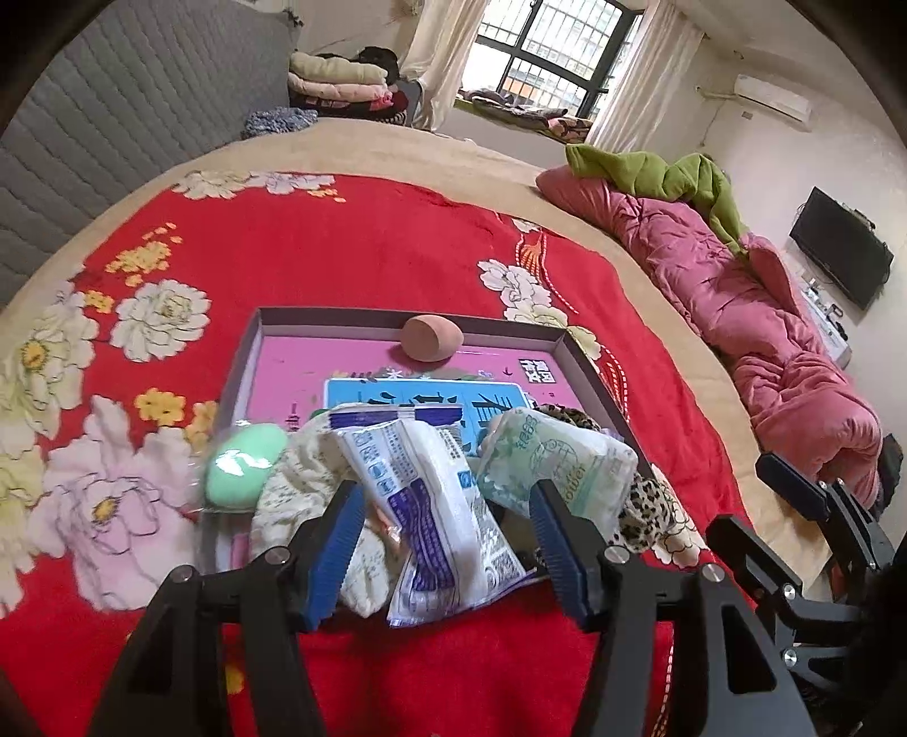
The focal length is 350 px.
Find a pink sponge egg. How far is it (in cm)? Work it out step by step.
Position in the image: (432, 338)
Opposite edges: (399, 339), (463, 339)
Size in pixels = 463 - 399 = 64 px
Actual size ≈ 5.4 cm
Distance = focal length × actual size / size in pixels = 350 × 5.4 / 64 = 29.5 cm
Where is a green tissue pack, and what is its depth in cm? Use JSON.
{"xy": [558, 461], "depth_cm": 16.5}
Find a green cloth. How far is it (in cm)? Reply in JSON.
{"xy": [668, 176], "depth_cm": 74.6}
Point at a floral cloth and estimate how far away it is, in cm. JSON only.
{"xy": [297, 486], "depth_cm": 14.6}
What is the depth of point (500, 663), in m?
0.157
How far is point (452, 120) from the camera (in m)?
2.031
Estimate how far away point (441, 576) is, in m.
0.131
